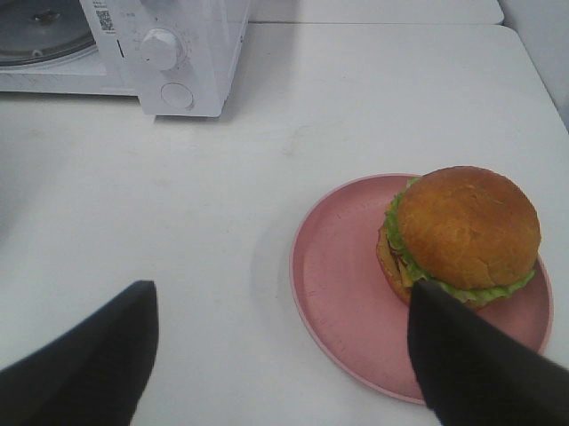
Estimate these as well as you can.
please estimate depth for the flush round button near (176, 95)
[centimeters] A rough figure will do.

50 centimetres

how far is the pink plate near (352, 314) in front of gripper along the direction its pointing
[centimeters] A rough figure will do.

21 centimetres

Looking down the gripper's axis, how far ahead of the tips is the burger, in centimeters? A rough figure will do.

18 centimetres

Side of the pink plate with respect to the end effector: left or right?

right

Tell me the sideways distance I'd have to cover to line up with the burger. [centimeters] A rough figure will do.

right: 13 centimetres

